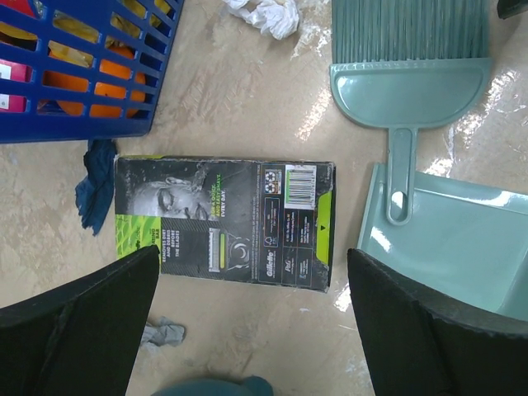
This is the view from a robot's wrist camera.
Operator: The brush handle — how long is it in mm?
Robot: 82mm
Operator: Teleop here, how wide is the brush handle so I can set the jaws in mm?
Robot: 22mm
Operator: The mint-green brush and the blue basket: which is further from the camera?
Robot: The mint-green brush
